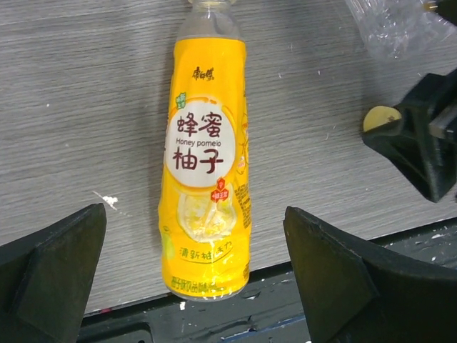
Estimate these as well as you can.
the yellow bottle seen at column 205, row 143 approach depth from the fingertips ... 5cm.
